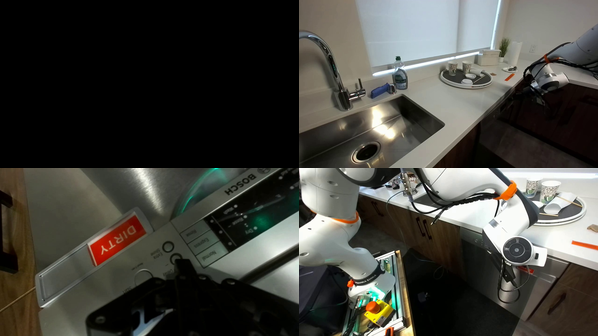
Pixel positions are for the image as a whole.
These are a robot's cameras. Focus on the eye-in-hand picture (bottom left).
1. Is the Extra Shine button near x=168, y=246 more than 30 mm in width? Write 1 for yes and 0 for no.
0
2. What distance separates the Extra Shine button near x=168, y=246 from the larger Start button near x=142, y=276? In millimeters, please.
43 mm
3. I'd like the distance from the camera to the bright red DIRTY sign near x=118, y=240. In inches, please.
8.7 in
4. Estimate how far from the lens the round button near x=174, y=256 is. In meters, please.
0.180 m
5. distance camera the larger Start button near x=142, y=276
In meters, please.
0.185 m
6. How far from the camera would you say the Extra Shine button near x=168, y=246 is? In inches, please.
7.3 in
